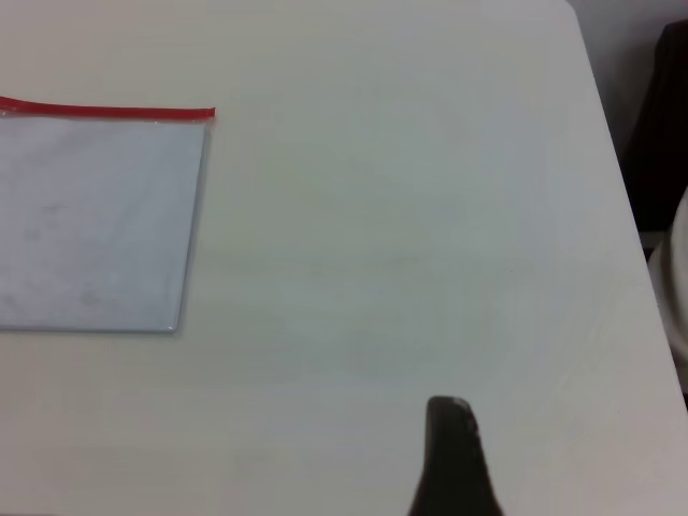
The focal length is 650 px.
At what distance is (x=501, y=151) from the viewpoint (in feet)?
2.016

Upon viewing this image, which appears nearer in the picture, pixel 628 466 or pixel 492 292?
pixel 628 466

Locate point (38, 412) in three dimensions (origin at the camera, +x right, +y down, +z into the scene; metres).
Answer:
(-0.214, 0.106, 0.471)

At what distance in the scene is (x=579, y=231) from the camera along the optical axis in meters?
0.569

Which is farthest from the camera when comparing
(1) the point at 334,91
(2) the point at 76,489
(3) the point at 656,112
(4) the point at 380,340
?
(3) the point at 656,112

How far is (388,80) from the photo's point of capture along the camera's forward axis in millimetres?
659

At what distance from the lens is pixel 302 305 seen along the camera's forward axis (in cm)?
52.3

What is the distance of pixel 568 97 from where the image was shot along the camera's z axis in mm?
654

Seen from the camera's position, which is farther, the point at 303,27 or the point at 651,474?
the point at 303,27

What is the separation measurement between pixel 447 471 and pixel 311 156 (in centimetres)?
52.5

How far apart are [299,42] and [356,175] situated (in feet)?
0.604

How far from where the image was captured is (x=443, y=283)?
53.8 centimetres

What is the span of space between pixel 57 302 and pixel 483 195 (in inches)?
14.50

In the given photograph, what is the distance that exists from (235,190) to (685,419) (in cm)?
40.0

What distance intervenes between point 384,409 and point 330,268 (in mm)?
127

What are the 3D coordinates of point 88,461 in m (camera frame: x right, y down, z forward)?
(-0.172, 0.137, 0.454)

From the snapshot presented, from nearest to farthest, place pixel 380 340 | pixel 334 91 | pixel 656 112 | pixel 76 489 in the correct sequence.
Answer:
pixel 76 489
pixel 380 340
pixel 334 91
pixel 656 112

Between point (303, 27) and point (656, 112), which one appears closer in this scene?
point (303, 27)

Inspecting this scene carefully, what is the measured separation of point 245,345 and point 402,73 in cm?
33.2

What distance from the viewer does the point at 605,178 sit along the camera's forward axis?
60.1 cm

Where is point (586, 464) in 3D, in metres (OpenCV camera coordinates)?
(0.174, 0.142, 0.464)

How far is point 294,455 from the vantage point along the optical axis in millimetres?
461

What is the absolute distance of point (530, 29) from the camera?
707 millimetres
